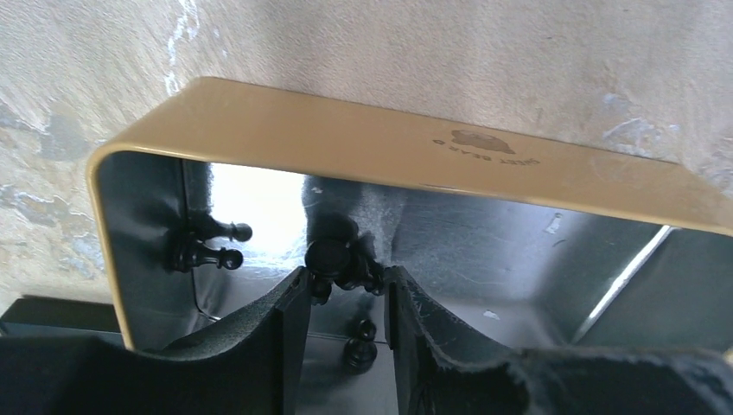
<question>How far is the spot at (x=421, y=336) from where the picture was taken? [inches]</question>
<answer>approximately 3.1 inches</answer>
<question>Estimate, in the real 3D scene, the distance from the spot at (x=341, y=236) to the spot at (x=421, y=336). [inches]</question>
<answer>approximately 3.0 inches</answer>
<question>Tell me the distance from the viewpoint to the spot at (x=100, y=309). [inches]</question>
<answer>approximately 6.6 inches</answer>
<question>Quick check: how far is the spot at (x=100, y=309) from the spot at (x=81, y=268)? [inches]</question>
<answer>approximately 0.9 inches</answer>
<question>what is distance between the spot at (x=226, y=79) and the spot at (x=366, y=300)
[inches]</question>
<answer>approximately 4.2 inches</answer>
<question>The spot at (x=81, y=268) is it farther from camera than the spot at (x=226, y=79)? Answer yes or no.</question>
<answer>yes</answer>
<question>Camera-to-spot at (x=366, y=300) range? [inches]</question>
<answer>approximately 6.7 inches</answer>
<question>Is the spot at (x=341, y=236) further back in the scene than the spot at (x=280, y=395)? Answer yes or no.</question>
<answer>yes</answer>
